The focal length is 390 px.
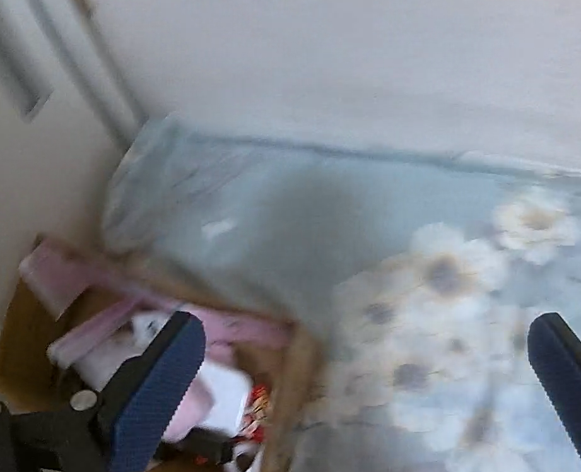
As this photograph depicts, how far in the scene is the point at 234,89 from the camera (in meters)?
0.42

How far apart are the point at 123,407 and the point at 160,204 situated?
17.58 inches

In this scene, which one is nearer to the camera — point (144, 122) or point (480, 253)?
point (480, 253)

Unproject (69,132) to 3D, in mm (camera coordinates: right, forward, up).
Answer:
(-285, 419, 119)

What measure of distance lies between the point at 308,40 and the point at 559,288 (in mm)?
360

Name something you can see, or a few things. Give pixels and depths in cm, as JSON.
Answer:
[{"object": "floral blue cloth", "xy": [426, 281], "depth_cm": 37.8}]

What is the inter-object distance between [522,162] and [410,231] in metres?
0.15

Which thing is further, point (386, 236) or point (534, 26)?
point (386, 236)

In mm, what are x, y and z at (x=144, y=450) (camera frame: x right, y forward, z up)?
(-37, 79, -52)

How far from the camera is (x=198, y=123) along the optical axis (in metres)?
0.50

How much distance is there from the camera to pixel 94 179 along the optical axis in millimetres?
481

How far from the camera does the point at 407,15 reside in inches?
10.86

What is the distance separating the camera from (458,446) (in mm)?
303

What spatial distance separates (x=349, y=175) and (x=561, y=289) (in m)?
0.27

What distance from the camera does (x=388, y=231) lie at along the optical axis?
1.363ft

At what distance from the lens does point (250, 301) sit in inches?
16.42

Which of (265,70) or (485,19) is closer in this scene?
(485,19)

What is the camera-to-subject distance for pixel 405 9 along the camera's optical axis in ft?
0.89
